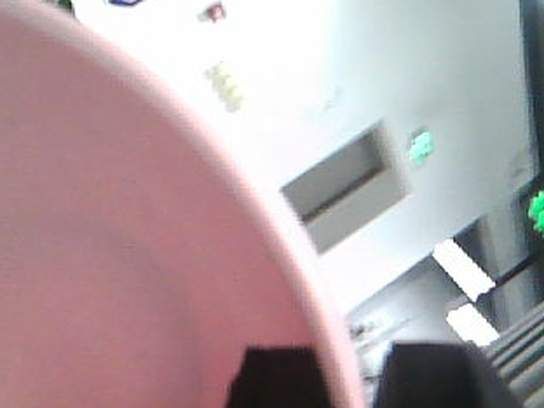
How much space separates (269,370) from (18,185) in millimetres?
66

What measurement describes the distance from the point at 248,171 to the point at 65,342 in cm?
7.3

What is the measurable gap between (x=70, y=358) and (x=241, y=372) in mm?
67

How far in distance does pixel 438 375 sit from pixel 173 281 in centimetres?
6.4

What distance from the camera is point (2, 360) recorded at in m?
0.167

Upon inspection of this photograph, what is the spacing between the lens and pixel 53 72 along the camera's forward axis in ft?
0.394

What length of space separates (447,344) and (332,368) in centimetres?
1.9

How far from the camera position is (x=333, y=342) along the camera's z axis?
0.102m

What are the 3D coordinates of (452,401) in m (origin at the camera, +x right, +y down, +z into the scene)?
(0.022, 0.024, 0.104)

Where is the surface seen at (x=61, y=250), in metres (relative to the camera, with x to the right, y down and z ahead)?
(-0.038, 0.008, 0.161)

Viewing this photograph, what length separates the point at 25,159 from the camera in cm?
14.5

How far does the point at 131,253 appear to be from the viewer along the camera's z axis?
15.8 cm

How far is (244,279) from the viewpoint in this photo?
0.144m

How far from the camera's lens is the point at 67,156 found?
142 mm

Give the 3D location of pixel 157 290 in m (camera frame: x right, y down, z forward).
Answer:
(-0.021, 0.016, 0.160)

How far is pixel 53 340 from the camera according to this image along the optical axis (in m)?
0.166

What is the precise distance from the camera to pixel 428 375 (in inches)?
4.21
